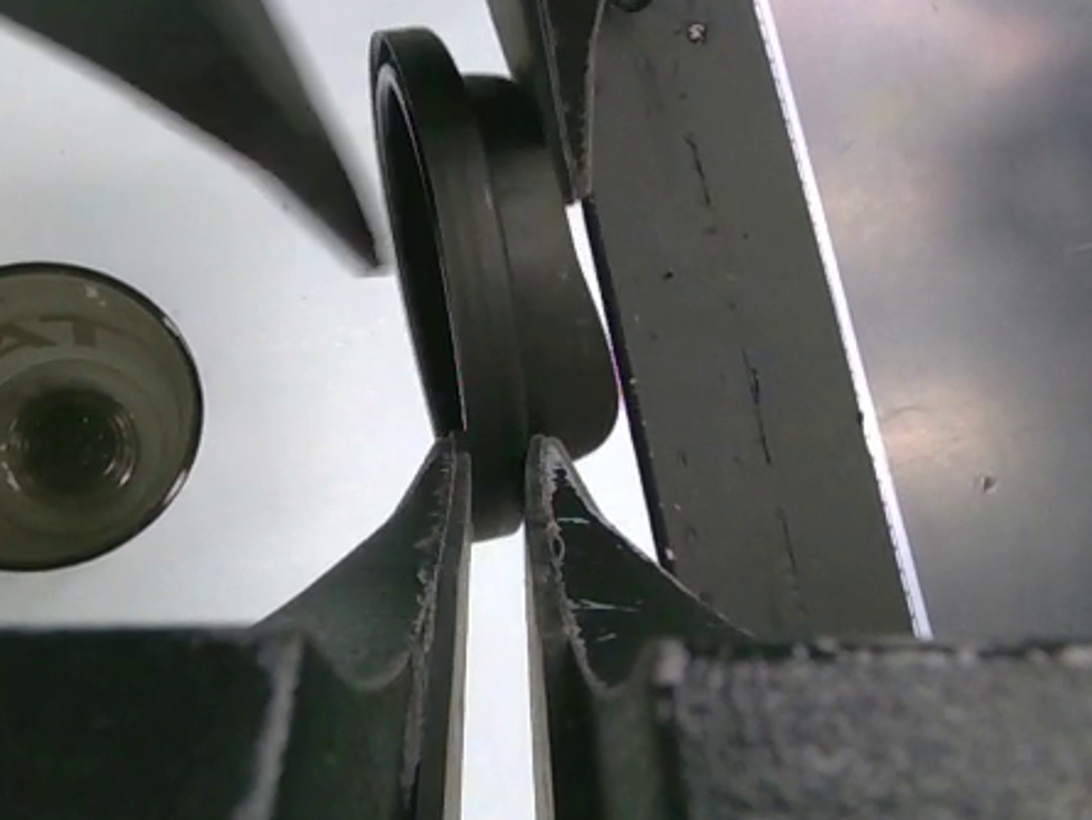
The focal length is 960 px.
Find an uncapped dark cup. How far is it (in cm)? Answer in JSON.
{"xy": [33, 416], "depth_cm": 35.5}
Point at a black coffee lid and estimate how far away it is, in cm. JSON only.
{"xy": [492, 283], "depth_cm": 13.7}
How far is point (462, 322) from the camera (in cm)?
13.7
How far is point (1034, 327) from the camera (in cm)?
52.3
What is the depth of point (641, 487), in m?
0.43
